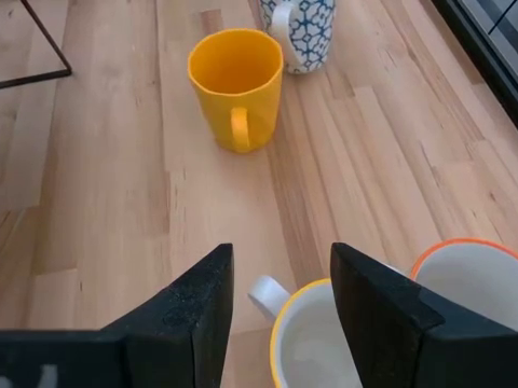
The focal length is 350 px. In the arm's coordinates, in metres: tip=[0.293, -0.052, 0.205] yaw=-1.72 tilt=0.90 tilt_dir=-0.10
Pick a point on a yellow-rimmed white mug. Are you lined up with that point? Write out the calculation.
Yellow-rimmed white mug: at (312, 362)
Spot straight below the gripper: (287, 323)
Gap right in the picture ≈ 0.018 m
Gap up in the picture ≈ -0.015 m
Picture right, in the arm's axes = (cos(yaw), sin(yaw)) = (cos(-1.72), sin(-1.72)) = (-0.149, -0.989)
Picture up, in the arm's axes = (-sin(yaw), cos(yaw)) = (0.989, -0.149)
Move = gap right × picture right + gap up × picture up = 0.018 × (-0.149, -0.989) + (-0.015) × (0.989, -0.149) = (-0.018, -0.016) m
New position = tip + move = (0.293, -0.052) + (-0.018, -0.016) = (0.275, -0.068) m
Distance to move = √((-0.018)² + (-0.016)²) = 0.024 m
Lined up (within 0.02 m)? 0.024 ≥ 0.02, so no
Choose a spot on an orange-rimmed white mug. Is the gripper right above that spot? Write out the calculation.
Orange-rimmed white mug: at (467, 268)
Spot straight below the gripper: (287, 323)
Gap right in the picture ≈ 0.119 m
Gap up in the picture ≈ 0.034 m
Picture right, in the arm's axes = (cos(yaw), sin(yaw)) = (cos(-1.72), sin(-1.72)) = (-0.149, -0.989)
Picture up, in the arm's axes = (-sin(yaw), cos(yaw)) = (0.989, -0.149)
Move = gap right × picture right + gap up × picture up = 0.119 × (-0.149, -0.989) + 0.034 × (0.989, -0.149) = (0.016, -0.123) m
New position = tip + move = (0.293, -0.052) + (0.016, -0.123) = (0.309, -0.175) m
Distance to move = √(0.016² + (-0.123)²) = 0.124 m
Lined up (within 0.02 m)? 0.124 ≥ 0.02, so no
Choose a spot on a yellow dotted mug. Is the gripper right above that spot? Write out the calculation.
Yellow dotted mug: at (235, 58)
Spot straight below the gripper: (287, 323)
Gap right in the picture ≈ -0.040 m
Gap up in the picture ≈ 0.262 m
Picture right, in the arm's axes = (cos(yaw), sin(yaw)) = (cos(-1.72), sin(-1.72)) = (-0.149, -0.989)
Picture up, in the arm's axes = (-sin(yaw), cos(yaw)) = (0.989, -0.149)
Move = gap right × picture right + gap up × picture up = -0.040 × (-0.149, -0.989) + 0.262 × (0.989, -0.149) = (0.265, 0.001) m
New position = tip + move = (0.293, -0.052) + (0.265, 0.001) = (0.558, -0.051) m
Distance to move = √(0.265² + 0.001²) = 0.265 m
Lined up (within 0.02 m)? 0.265 ≥ 0.02, so no
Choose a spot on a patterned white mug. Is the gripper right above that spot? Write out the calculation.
Patterned white mug: at (297, 19)
Spot straight below the gripper: (287, 323)
Gap right in the picture ≈ 0.023 m
Gap up in the picture ≈ 0.292 m
Picture right, in the arm's axes = (cos(yaw), sin(yaw)) = (cos(-1.72), sin(-1.72)) = (-0.149, -0.989)
Picture up, in the arm's axes = (-sin(yaw), cos(yaw)) = (0.989, -0.149)
Move = gap right × picture right + gap up × picture up = 0.023 × (-0.149, -0.989) + 0.292 × (0.989, -0.149) = (0.285, -0.066) m
New position = tip + move = (0.293, -0.052) + (0.285, -0.066) = (0.578, -0.118) m
Distance to move = √(0.285² + (-0.066)²) = 0.293 m
Lined up (within 0.02 m)? 0.293 ≥ 0.02, so no
